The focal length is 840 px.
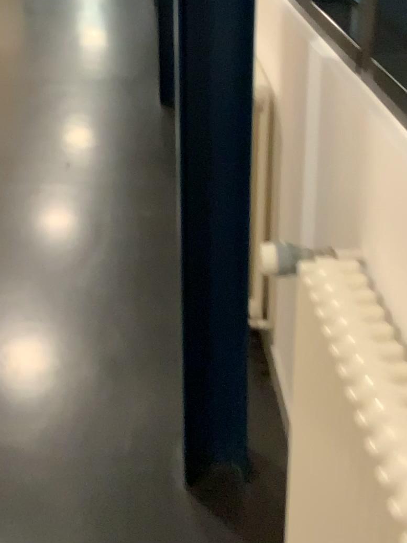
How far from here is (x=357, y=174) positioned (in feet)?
4.78

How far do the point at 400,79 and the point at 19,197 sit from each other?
268 cm

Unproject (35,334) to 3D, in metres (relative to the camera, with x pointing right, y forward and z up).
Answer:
(-0.54, 2.73, -0.20)

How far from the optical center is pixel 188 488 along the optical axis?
212 cm

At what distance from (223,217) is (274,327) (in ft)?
1.61

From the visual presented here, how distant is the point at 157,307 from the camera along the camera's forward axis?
113 inches

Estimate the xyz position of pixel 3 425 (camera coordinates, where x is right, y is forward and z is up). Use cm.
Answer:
(-54, 233, -42)

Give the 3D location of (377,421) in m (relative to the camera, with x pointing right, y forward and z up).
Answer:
(0.19, 0.97, -0.17)

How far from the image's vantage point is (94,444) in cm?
226

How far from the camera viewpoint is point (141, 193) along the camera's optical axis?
12.3ft

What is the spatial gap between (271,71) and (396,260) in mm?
712

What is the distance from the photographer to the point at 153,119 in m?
4.60

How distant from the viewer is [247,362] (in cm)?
253

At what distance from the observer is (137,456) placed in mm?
2215

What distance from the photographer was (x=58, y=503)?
81.5 inches
